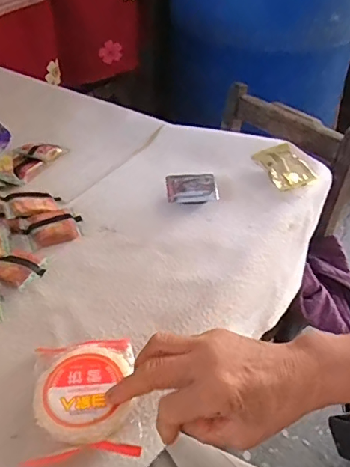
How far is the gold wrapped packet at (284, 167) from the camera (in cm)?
61.8
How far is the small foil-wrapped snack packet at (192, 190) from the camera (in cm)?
59.5
